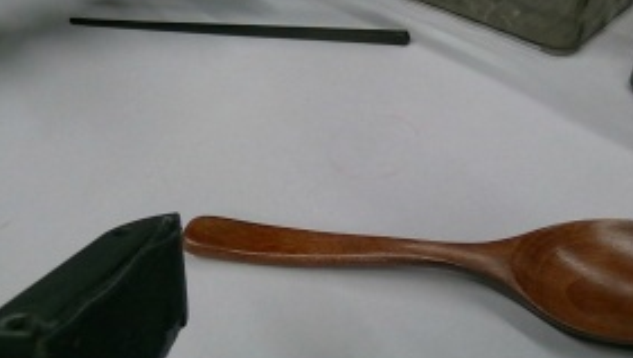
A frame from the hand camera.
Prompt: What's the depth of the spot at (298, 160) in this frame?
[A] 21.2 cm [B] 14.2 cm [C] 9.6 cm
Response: [A] 21.2 cm

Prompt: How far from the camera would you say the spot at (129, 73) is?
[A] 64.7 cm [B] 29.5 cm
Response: [B] 29.5 cm

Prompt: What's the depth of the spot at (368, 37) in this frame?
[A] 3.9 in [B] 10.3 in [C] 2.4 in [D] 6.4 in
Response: [B] 10.3 in

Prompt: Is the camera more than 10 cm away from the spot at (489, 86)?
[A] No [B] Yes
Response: [B] Yes

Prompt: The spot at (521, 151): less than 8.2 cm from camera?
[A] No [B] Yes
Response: [A] No

